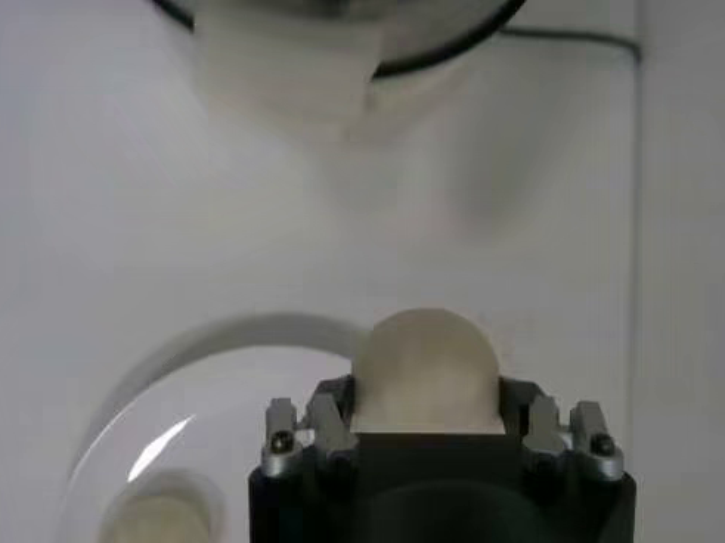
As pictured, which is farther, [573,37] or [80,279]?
[573,37]

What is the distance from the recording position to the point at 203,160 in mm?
433

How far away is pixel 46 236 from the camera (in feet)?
1.371

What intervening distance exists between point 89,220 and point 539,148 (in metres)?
0.411

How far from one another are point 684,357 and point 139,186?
1.769ft

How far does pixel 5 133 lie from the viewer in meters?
0.421

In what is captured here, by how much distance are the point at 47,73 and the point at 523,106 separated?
0.423 metres

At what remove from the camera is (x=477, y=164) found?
17.93 inches

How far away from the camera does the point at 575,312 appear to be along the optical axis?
0.454 meters

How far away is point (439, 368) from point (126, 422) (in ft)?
0.979

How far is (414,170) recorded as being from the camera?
1.475 feet

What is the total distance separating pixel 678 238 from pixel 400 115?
31.0 centimetres

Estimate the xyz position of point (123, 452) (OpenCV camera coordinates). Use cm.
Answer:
(-19.0, 14.5, 40.1)

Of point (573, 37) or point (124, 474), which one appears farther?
point (573, 37)

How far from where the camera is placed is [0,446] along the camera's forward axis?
40.4 cm

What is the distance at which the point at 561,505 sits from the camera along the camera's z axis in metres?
0.134

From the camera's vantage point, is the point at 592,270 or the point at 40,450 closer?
the point at 40,450

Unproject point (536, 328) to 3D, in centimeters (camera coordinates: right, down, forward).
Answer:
(16.7, 5.4, 45.0)

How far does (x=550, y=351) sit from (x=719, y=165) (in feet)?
0.909

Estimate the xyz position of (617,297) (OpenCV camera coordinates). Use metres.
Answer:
(0.253, 0.026, 0.458)

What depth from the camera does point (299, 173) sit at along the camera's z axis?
0.440 m
